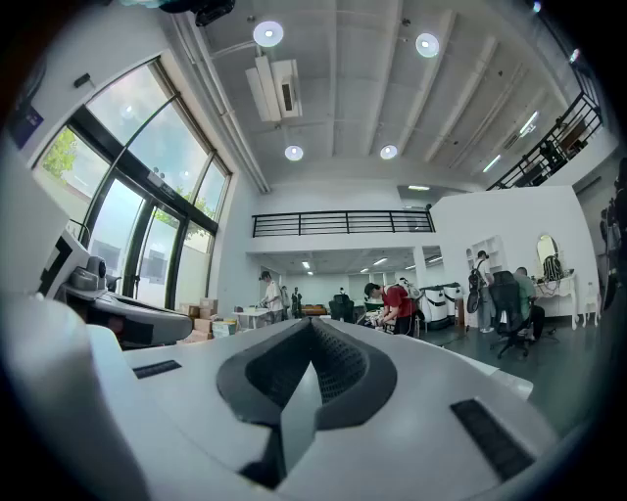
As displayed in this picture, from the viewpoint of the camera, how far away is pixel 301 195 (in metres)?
4.772

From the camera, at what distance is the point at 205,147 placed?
2615mm

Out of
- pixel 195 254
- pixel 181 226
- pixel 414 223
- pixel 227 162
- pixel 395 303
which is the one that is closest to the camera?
pixel 395 303

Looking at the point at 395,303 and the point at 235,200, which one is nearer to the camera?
the point at 395,303

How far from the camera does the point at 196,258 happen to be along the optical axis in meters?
2.619

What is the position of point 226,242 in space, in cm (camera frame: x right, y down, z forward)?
(-207.1, -13.5, 324.6)

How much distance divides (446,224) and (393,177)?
8.087 ft

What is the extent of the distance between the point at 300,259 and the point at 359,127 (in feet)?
16.056

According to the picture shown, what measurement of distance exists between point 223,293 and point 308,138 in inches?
198.63

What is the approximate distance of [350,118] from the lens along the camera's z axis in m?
3.543

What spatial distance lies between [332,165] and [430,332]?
5761mm

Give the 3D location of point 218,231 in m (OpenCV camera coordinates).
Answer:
(-2.252, -0.392, 3.173)

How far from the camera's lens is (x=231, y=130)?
8.774 ft

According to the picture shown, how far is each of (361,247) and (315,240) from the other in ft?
4.164

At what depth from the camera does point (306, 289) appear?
7682 millimetres

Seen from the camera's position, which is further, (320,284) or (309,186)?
(320,284)

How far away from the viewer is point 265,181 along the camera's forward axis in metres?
4.380

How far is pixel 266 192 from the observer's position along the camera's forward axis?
16.072 feet

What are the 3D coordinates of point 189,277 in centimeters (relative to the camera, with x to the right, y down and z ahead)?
(-246.0, 59.0, 240.8)

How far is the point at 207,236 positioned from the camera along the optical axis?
3044mm

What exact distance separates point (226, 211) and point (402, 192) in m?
6.726

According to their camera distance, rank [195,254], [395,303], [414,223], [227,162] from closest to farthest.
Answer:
[395,303] < [195,254] < [227,162] < [414,223]
